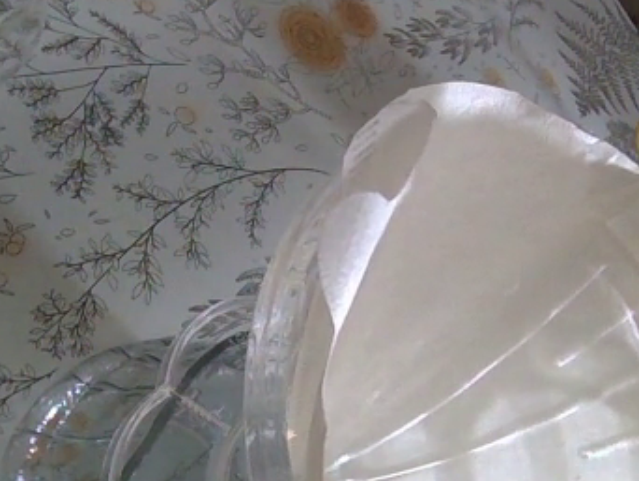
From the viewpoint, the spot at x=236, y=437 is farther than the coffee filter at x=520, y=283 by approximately 12 cm.
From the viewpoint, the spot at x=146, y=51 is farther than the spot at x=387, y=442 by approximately 16 cm.
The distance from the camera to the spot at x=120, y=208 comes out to 28 cm.
